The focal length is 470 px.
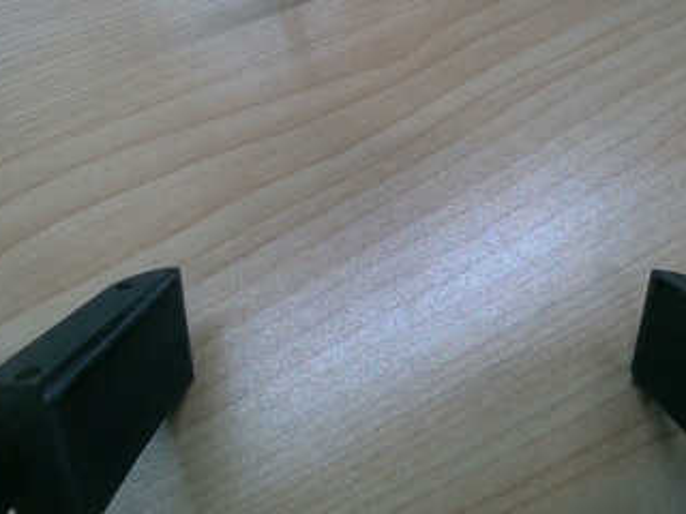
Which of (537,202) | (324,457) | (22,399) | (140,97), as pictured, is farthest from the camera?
(140,97)

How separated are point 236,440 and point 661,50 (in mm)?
160

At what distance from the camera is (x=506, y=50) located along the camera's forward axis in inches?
5.44

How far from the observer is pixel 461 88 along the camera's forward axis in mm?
132

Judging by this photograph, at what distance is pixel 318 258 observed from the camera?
0.11 m

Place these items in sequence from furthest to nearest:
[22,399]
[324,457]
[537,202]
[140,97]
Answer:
[140,97] → [537,202] → [324,457] → [22,399]

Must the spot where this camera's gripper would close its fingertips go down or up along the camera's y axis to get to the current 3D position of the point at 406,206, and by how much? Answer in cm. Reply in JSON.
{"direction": "up", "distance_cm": 2.0}

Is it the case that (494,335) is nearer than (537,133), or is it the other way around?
(494,335)

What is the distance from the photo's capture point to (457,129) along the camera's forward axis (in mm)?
125

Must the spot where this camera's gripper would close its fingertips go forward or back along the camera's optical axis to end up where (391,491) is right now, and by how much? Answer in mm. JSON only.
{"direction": "back", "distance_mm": 26}

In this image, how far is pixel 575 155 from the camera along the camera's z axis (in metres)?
0.12

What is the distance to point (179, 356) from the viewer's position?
84 millimetres

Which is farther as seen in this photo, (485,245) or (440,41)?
(440,41)

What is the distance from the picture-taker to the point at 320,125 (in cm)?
12.8

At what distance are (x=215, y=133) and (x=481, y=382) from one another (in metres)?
0.09

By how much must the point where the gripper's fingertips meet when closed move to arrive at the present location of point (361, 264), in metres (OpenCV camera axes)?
(-0.012, -0.006, -0.004)

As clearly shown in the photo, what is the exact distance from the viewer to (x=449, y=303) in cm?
10.3

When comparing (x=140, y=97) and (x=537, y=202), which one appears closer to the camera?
(x=537, y=202)

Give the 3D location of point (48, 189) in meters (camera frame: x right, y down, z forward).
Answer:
(-0.075, -0.017, 0.123)

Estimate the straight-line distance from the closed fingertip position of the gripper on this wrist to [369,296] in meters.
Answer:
0.01

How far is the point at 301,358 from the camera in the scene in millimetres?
99

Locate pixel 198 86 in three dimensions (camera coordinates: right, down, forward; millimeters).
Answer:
(-42, -49, 137)

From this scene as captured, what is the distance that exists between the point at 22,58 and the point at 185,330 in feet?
0.38

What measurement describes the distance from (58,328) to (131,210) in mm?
59

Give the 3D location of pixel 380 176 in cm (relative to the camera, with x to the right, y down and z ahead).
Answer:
(1.0, -2.1, 11.9)

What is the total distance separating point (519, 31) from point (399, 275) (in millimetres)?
93

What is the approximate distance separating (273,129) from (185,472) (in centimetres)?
8.5
